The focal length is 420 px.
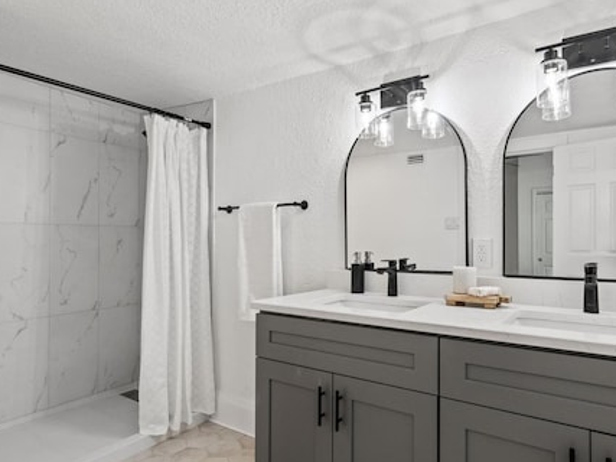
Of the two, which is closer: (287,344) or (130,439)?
(287,344)

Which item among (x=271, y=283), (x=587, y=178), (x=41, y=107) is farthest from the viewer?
(x=41, y=107)

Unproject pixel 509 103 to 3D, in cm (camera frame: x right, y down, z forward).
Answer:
(89, -56, 181)

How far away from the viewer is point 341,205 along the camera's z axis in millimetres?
2401

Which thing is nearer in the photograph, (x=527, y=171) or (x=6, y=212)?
(x=527, y=171)

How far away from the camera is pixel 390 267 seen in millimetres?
2049

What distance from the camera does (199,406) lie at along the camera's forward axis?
9.54 ft

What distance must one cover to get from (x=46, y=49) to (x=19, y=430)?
2.26 meters

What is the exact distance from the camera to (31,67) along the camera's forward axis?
2.64 m

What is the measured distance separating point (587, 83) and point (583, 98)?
2.6 inches

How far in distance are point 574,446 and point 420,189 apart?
129cm

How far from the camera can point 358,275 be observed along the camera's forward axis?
2179mm

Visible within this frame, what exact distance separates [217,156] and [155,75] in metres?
0.61

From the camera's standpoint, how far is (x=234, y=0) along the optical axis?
1.83 m

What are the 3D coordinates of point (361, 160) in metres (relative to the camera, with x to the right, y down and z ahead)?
(0.30, -0.38, 2.31)

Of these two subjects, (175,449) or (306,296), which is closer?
(306,296)

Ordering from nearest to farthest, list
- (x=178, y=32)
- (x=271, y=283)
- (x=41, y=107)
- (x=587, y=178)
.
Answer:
(x=587, y=178) → (x=178, y=32) → (x=271, y=283) → (x=41, y=107)

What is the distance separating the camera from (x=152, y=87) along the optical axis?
2893mm

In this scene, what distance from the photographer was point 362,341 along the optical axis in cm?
157

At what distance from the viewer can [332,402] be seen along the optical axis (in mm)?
1643

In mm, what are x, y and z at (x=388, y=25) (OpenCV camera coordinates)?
(379, -944, 1957)

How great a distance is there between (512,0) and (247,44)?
1250mm

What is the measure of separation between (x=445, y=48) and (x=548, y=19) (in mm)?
458
